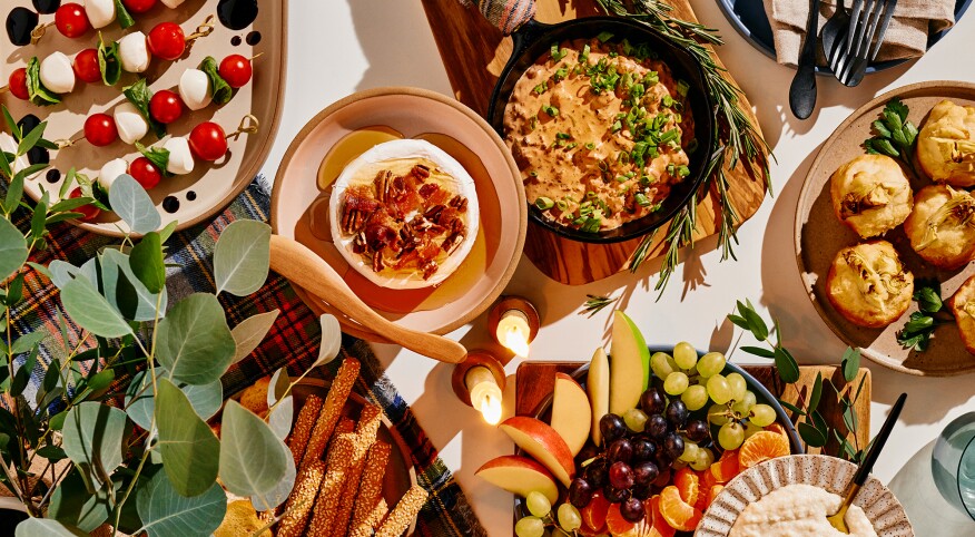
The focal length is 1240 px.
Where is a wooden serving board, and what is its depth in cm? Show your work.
Location: (544, 382)
Opposite edges: (514, 379), (868, 402)
Apparent size = √((868 - 514)² + (402 - 379)²) = 355 px
Real size ≈ 29.7 cm
Distance from the camera = focal length · real size / apparent size = 1240 · 29.7 / 355 = 103.7 cm
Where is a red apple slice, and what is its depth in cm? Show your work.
Location: (520, 476)
Opposite edges: (482, 466), (558, 488)
Apparent size = √((558 - 482)² + (488 - 466)²) = 79 px
Real size ≈ 6.3 cm
Distance from the camera = focal length · real size / apparent size = 1240 · 6.3 / 79 = 98.9 cm
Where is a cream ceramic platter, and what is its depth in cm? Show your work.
Location: (411, 125)
Opposite edges: (304, 127), (506, 283)
Apparent size = √((506 - 304)² + (283 - 127)²) = 255 px
Real size ≈ 20.7 cm
Distance from the camera = focal length · real size / apparent size = 1240 · 20.7 / 255 = 100.7 cm
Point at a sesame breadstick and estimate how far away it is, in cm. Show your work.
Location: (331, 410)
Opposite edges: (303, 467), (353, 358)
Apparent size = √((353 - 303)² + (467 - 358)²) = 120 px
Real size ≈ 9.8 cm
Distance from the camera = focal length · real size / apparent size = 1240 · 9.8 / 120 = 101.3 cm
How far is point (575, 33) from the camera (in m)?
0.996
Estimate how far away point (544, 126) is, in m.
0.991
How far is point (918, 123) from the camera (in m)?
1.030
